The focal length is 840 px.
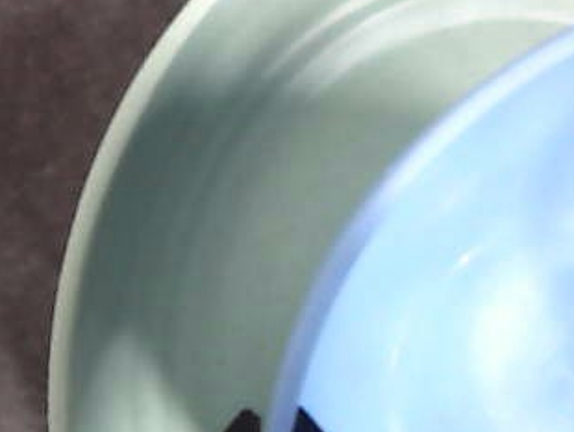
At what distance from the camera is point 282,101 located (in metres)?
0.157

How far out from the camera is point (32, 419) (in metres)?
0.150

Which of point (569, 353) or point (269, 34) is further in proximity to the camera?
point (569, 353)

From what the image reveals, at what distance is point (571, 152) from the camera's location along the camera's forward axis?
151 millimetres

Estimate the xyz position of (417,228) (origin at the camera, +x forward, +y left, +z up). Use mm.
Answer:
(150, -23, -2)

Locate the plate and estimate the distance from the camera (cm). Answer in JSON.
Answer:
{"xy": [208, 214], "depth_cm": 15.1}

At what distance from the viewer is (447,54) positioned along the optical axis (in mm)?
170

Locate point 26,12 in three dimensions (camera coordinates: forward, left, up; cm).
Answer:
(15.2, 4.7, 3.7)

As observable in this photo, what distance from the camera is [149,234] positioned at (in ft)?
0.466

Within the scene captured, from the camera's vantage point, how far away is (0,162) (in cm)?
15.0

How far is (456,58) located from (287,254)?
0.173ft

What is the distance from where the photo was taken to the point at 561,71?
0.409 feet

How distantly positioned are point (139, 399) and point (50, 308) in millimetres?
25

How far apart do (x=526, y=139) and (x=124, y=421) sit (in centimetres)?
8.3

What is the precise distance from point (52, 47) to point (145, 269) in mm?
45

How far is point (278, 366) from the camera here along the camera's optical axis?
0.157 metres
